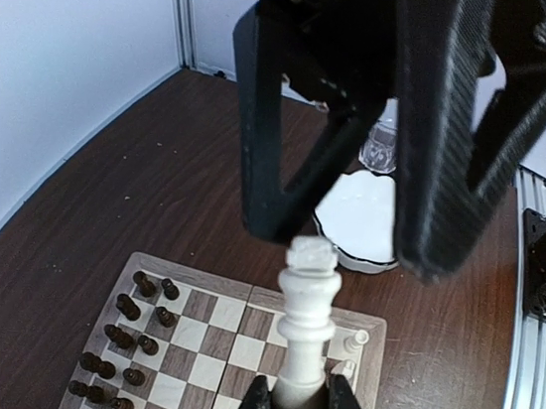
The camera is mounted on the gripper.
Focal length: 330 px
How far does the board at pixel <207, 371> lie from the point of view of this shot? No need to be exact. 277 mm
please estimate depth for the spot at pixel <193, 255>
No need to be exact. 385 mm
Which one is closer up, the spot at pixel <248, 198> or the spot at pixel <248, 239>? the spot at pixel <248, 198>
